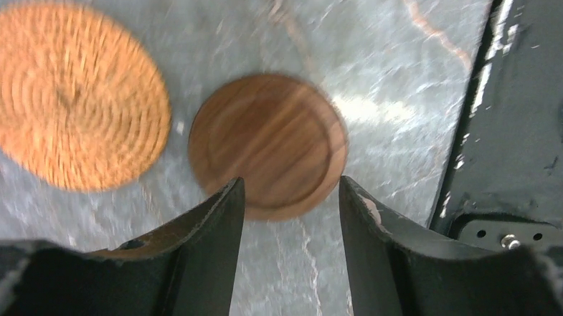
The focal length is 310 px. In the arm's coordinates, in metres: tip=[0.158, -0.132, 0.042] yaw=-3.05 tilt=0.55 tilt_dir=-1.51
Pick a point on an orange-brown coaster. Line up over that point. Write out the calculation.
Orange-brown coaster: pixel (267, 138)
Spot straight below the gripper: (290, 158)
Gap right in the image ≈ -0.012 m
Gap up in the image ≈ 0.012 m
Image right, in the arm's axes = (cos(yaw), sin(yaw)) = (cos(-3.05), sin(-3.05)) = (-0.996, -0.091)
Image up, in the arm's axes = (-sin(yaw), cos(yaw)) = (0.091, -0.996)
Move = gap right × image right + gap up × image up = -0.012 × (-0.996, -0.091) + 0.012 × (0.091, -0.996) = (0.013, -0.011) m
Target = tip + move = (0.158, -0.132) + (0.013, -0.011) = (0.171, -0.143) m
Distance to move = √(0.013² + (-0.011)²) = 0.017 m
Lined up before the move (within 0.02 m)? 0.017 < 0.02, so yes
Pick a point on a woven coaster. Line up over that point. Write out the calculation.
Woven coaster: pixel (79, 117)
Spot straight below the gripper: (290, 158)
Gap right in the image ≈ -0.111 m
Gap up in the image ≈ 0.028 m
Image right, in the arm's axes = (cos(yaw), sin(yaw)) = (cos(-3.05), sin(-3.05)) = (-0.996, -0.091)
Image up, in the arm's axes = (-sin(yaw), cos(yaw)) = (0.091, -0.996)
Move = gap right × image right + gap up × image up = -0.111 × (-0.996, -0.091) + 0.028 × (0.091, -0.996) = (0.113, -0.018) m
Target = tip + move = (0.158, -0.132) + (0.113, -0.018) = (0.271, -0.150) m
Distance to move = √(0.113² + (-0.018)²) = 0.114 m
Lined up before the move (within 0.02 m)? 0.114 ≥ 0.02, so no
